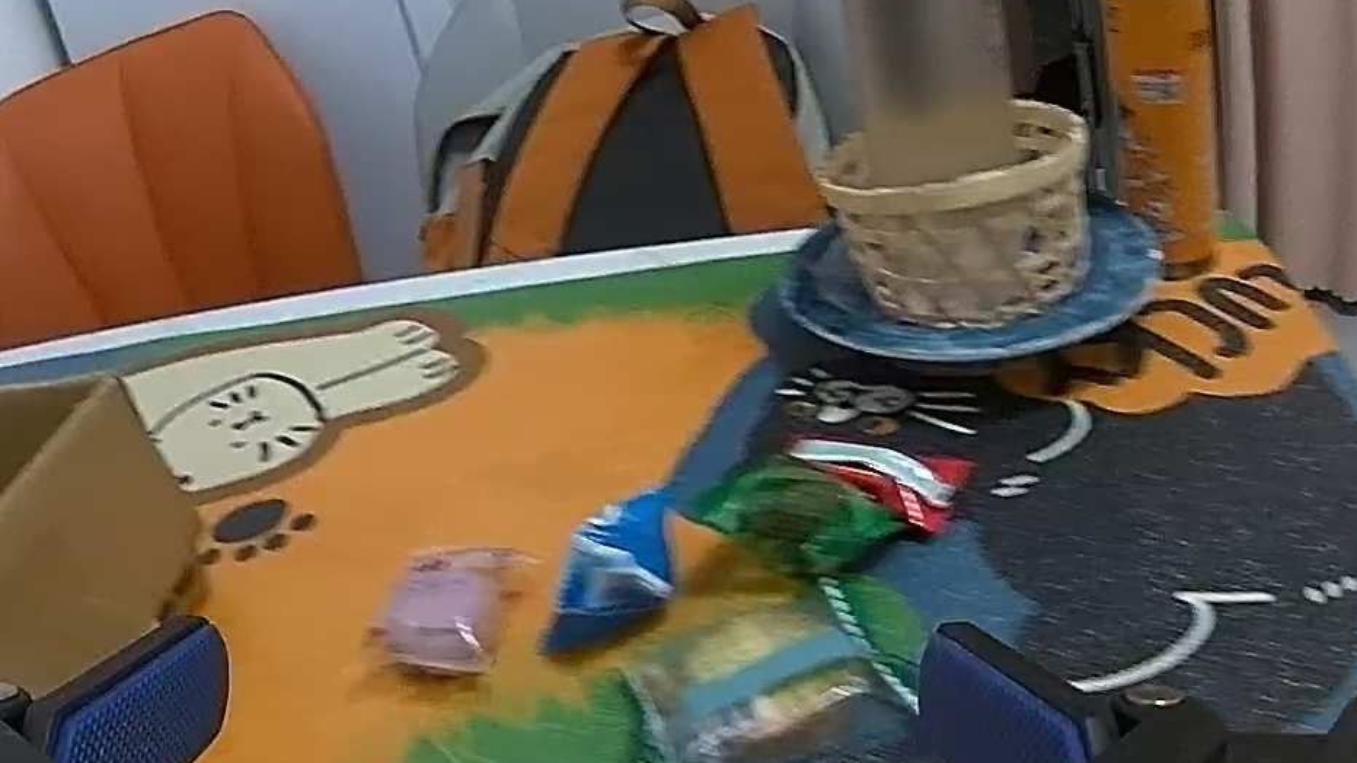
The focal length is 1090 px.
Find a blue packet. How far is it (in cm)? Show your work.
Location: (610, 561)
Edge pixels: (605, 507), (610, 640)
Size in the image = sqrt((610 - 605)^2 + (640 - 507)^2) = 133 px
Actual size ≈ 4.3 cm
Distance from the camera = focal length * actual size / size in the image = 1090 * 4.3 / 133 = 35.2 cm
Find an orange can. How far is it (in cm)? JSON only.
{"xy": [1155, 88], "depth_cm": 39.9}
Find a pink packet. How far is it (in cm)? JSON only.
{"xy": [441, 613], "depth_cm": 34.4}
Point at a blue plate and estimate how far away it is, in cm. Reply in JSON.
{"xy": [1102, 293], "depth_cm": 38.8}
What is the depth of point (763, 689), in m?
0.28
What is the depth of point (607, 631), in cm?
34.4
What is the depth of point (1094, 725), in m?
0.09
